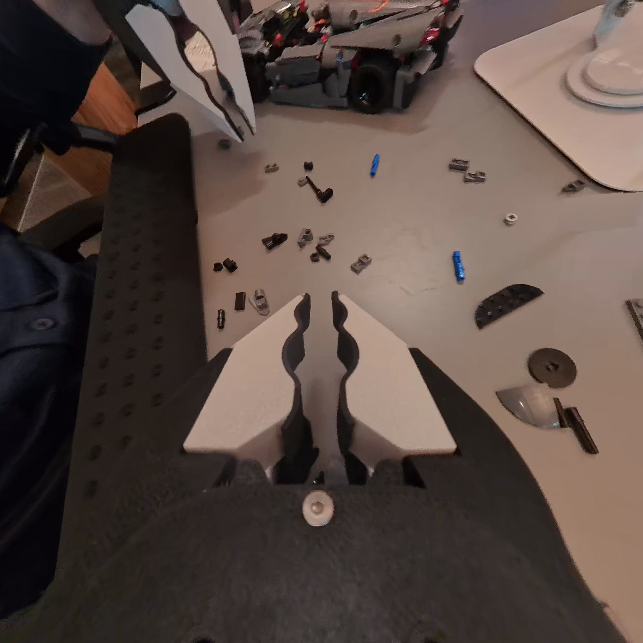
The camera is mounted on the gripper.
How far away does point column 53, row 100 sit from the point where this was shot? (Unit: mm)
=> 295 millimetres
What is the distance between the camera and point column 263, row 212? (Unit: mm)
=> 268 millimetres
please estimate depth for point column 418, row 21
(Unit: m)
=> 0.225 metres
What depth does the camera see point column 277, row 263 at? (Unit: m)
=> 0.239 metres
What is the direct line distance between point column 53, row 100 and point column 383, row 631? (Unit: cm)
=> 48.7 centimetres
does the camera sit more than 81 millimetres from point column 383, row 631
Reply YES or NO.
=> NO
